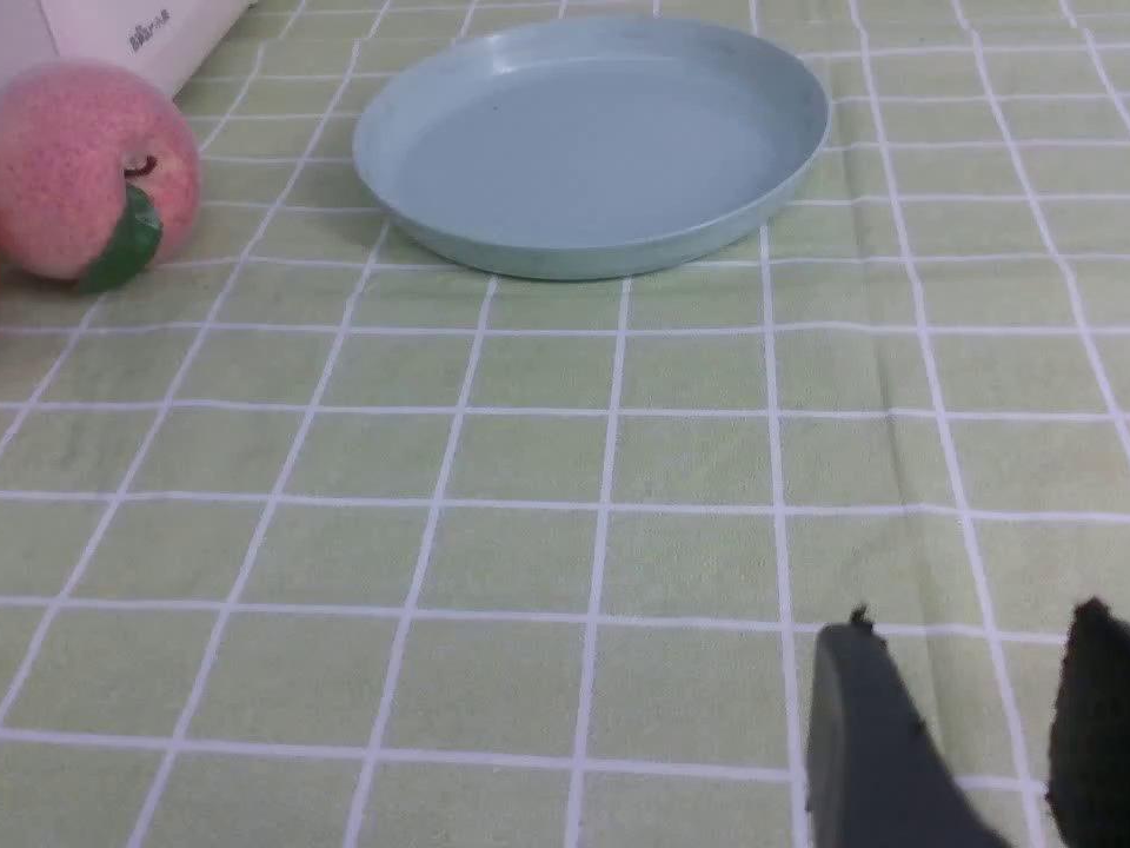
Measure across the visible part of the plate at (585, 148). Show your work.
Physical size ~ 18.2 cm
Opposite edges: (353, 148), (819, 148)
Size in the image = 819 - 353 = 466 px
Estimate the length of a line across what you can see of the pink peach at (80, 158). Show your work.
Physical size ~ 6.6 cm
Opposite edges: (62, 60), (99, 253)
Size in the image = sqrt((99 - 62)**2 + (253 - 60)**2) = 197 px
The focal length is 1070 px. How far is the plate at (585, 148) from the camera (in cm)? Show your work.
Depth = focal length * physical size / size in the image = 1070 * 18.2 / 466 = 41.8 cm
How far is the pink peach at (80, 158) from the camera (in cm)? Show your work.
Depth = focal length * physical size / size in the image = 1070 * 6.6 / 197 = 35.8 cm
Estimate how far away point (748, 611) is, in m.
0.267
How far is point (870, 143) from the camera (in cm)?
42.5
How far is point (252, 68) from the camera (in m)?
0.530
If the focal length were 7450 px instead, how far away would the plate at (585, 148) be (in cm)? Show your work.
Depth = focal length * physical size / size in the image = 7450 * 18.2 / 466 = 291.0 cm
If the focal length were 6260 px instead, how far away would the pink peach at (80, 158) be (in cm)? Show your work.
Depth = focal length * physical size / size in the image = 6260 * 6.6 / 197 = 209.7 cm
